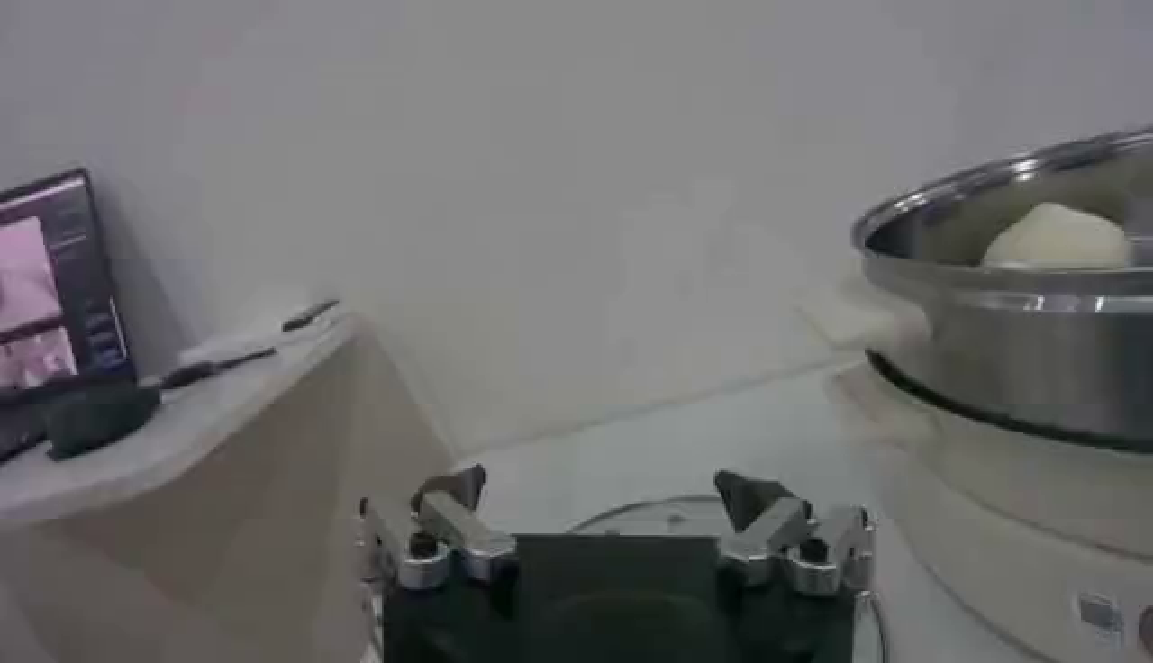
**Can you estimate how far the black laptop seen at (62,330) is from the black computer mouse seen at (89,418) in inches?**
~11.1 in.

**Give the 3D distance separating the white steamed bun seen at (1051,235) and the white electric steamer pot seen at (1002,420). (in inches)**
~6.5 in.

